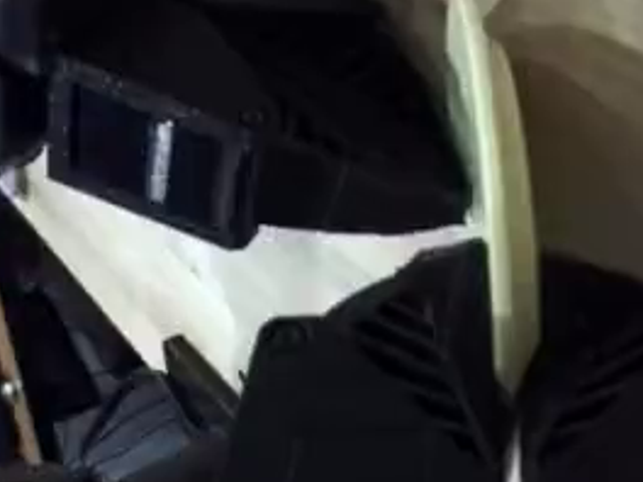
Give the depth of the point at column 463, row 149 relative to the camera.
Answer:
Approximately 24.2 centimeters.
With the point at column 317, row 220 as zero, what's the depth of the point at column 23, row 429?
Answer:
Approximately 155.4 centimeters.
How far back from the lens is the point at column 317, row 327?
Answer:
Approximately 15.9 centimeters.
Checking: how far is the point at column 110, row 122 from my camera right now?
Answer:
Approximately 22.0 centimeters.
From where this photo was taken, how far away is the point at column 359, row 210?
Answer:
Approximately 23.0 centimeters.
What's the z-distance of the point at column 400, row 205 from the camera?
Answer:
Approximately 23.2 centimeters.
